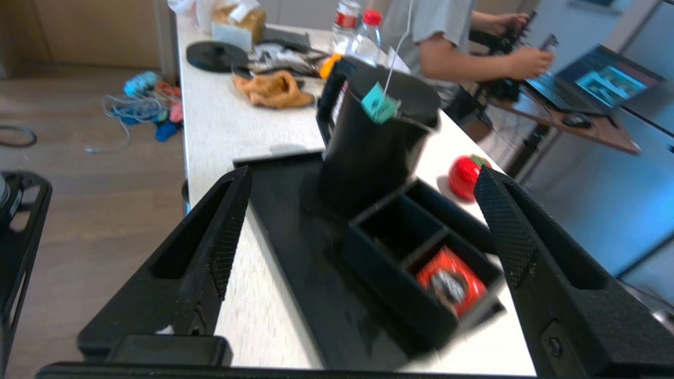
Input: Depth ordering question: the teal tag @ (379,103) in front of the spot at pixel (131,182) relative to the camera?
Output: yes
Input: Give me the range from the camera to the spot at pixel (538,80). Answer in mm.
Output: about 1311 mm
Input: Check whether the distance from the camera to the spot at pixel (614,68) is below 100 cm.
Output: no
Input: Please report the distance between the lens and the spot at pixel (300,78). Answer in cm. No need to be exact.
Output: about 83 cm
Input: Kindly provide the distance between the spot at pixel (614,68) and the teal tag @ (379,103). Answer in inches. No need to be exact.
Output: about 55 in
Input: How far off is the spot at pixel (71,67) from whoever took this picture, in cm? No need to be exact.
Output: about 224 cm
